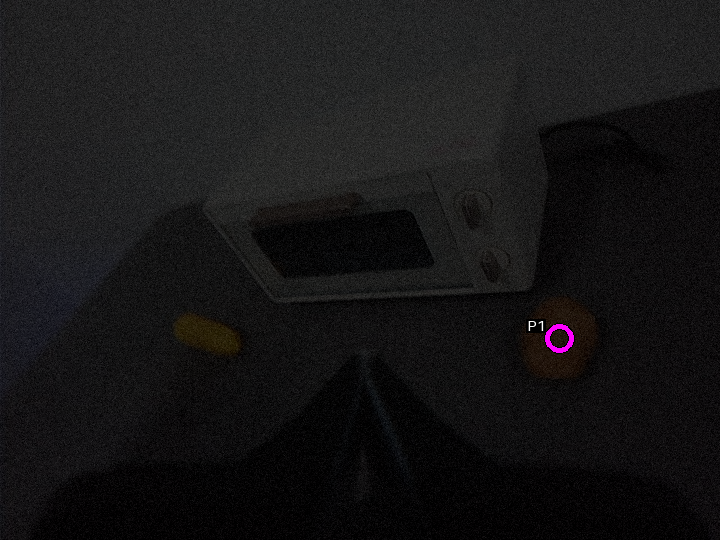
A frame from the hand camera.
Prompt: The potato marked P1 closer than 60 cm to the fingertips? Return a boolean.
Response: True

